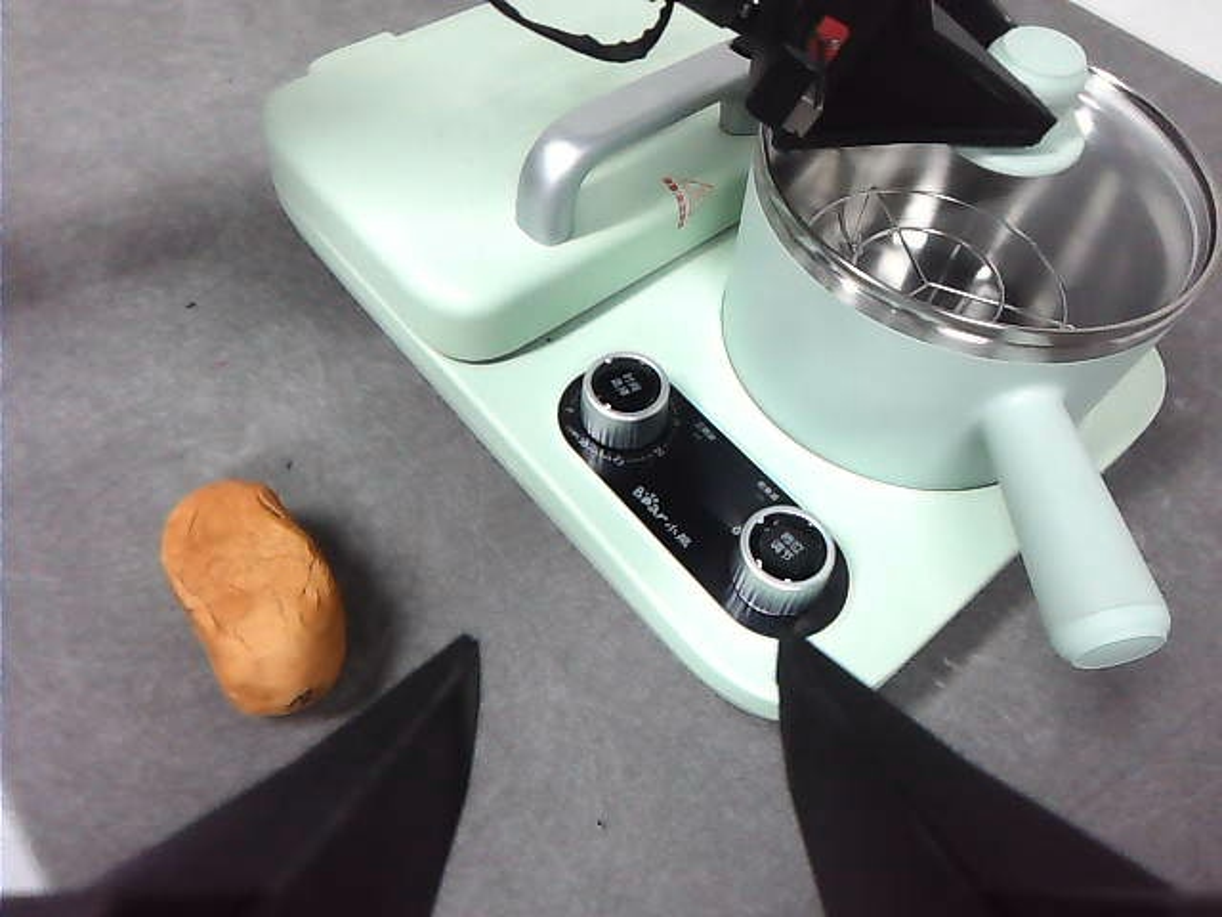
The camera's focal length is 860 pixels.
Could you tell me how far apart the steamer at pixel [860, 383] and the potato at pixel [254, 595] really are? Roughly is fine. Around 22 centimetres.
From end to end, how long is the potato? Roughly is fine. Around 9 centimetres.
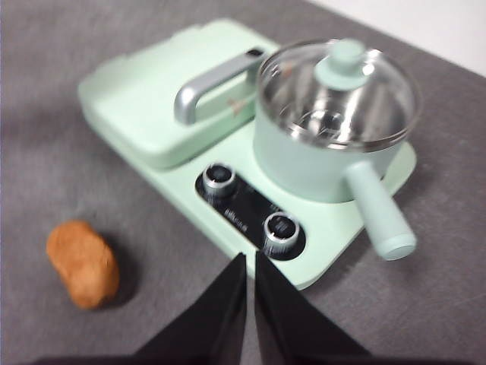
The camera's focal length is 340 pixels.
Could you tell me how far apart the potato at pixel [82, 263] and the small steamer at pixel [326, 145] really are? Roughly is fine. Around 24 centimetres.
